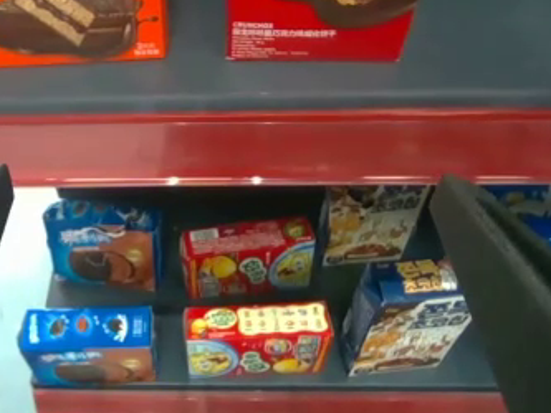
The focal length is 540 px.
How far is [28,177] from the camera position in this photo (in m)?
0.28

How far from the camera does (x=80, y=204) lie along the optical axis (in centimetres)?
60.2

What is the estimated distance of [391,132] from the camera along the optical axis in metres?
0.29

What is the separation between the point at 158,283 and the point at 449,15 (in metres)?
0.43

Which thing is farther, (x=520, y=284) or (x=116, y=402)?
(x=116, y=402)

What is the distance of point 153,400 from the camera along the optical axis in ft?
1.91

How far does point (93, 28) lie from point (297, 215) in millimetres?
412

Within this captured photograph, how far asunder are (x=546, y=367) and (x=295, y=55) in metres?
0.23

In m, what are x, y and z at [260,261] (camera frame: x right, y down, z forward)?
(-0.017, 0.061, 0.628)

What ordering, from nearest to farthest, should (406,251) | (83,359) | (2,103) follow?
(2,103) < (83,359) < (406,251)

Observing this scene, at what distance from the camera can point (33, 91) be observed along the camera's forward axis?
0.28 meters

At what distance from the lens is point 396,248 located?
2.255 feet

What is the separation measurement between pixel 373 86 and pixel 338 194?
311 millimetres

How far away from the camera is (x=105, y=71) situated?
29.0 centimetres

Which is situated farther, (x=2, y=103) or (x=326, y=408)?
(x=326, y=408)

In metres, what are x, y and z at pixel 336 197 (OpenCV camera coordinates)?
(0.063, -0.010, 0.607)

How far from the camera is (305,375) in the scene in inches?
23.57

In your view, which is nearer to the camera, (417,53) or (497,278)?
(497,278)

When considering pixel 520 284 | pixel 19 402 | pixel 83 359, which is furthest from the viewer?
pixel 19 402

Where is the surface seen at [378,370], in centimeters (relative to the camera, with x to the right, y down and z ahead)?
(10.7, 17.4, 60.9)

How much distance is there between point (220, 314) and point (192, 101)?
320 millimetres

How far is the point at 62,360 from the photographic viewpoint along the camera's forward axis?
0.53m

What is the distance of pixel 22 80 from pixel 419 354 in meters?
0.48
